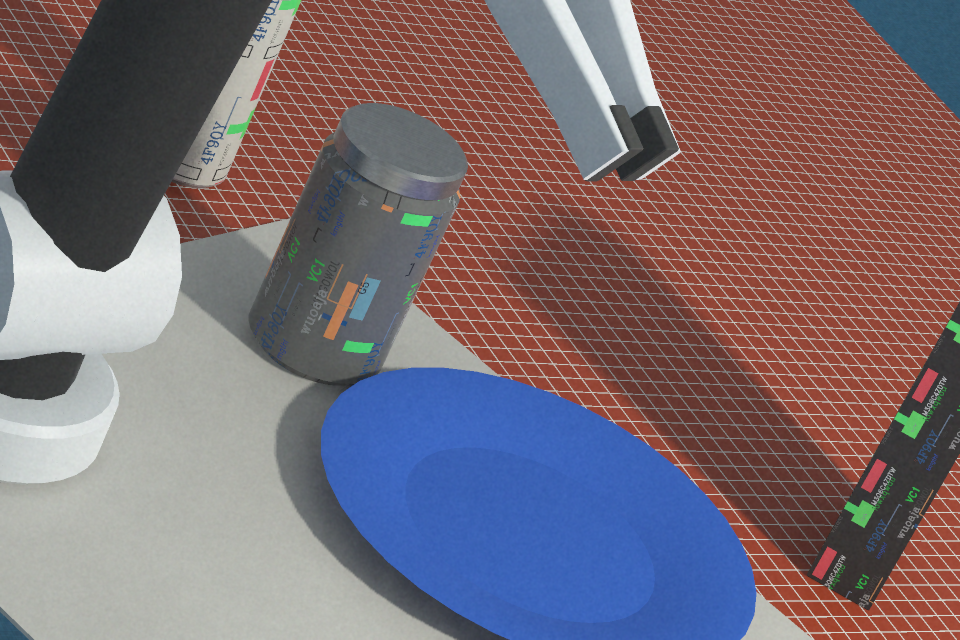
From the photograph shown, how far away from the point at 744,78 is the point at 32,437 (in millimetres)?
885

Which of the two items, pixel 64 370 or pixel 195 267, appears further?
pixel 195 267

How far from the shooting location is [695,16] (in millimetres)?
2382

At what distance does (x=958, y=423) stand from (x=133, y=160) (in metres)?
0.487

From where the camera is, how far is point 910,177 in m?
2.298

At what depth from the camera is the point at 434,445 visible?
1750 millimetres

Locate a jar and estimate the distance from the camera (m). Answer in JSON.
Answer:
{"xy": [358, 244], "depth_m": 1.717}

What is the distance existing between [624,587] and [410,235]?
21.1cm

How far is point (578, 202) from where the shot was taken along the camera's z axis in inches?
81.35

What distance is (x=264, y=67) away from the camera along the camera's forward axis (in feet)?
6.087

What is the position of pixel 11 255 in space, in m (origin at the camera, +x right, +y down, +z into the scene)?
(-0.212, -0.029, 1.516)

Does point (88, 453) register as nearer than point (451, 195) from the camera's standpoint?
Yes

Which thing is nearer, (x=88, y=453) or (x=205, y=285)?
(x=88, y=453)

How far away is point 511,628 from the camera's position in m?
1.621

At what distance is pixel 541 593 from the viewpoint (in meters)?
1.677

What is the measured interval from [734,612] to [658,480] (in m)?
0.110

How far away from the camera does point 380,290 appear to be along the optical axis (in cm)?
173.3

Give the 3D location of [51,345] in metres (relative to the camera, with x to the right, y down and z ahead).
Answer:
(-0.199, 0.012, 1.555)
